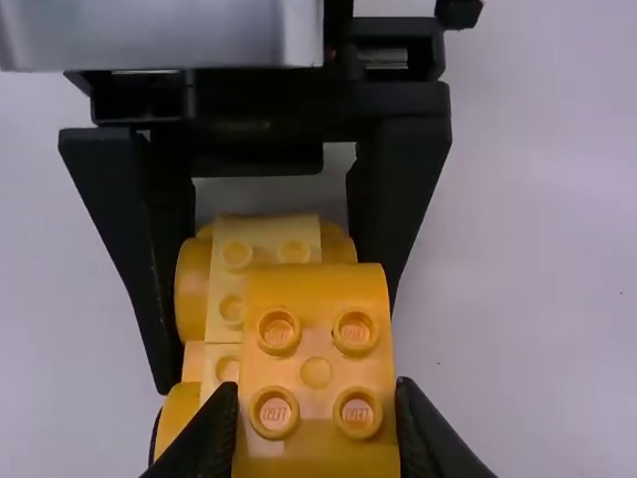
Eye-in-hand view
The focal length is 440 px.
### Please report the distance between the lens and the rounded yellow block @ (316, 367).
8.7 cm from the camera.

### Estimate how far from the lens point (332, 94) is.
Approximately 11.0 cm.

### What's the camera depth reading for point (363, 442)?
About 8.1 cm from the camera.

### So how far away from us is point (173, 262) in this picture?
Somewhere near 12.1 cm.

### Quick sanity check: point (146, 207) more than 5.2 cm out from the camera? Reply YES or NO.
YES

### Please tell me the depth of point (377, 326) as seen from the camera.
About 9.0 cm from the camera.

### Could you work out the distance between the rounded yellow block @ (316, 367) and point (627, 378)?
It comes to 12.4 cm.

### Does point (156, 232) sit beyond the 30 cm mark from the camera? Reply YES or NO.
NO

